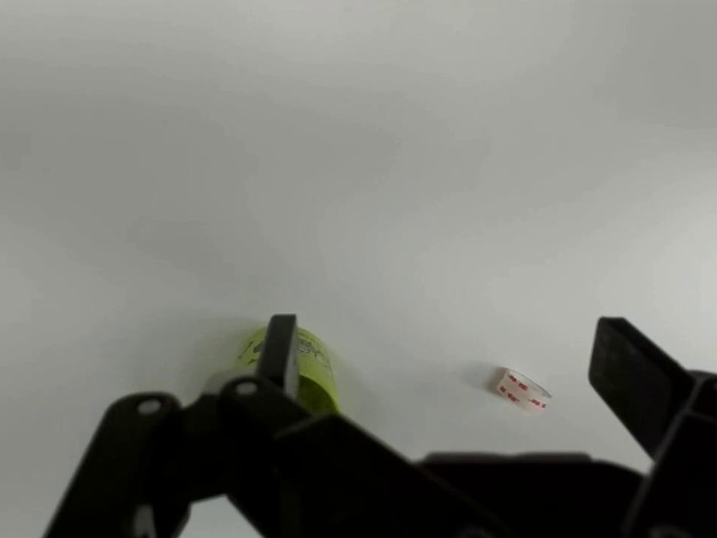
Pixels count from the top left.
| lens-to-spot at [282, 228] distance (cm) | 44.7 |
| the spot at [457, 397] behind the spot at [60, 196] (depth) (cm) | 8.5 |
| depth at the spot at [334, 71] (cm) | 42.3 |
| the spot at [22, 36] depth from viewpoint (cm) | 39.1 |
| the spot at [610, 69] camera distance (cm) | 44.8 |
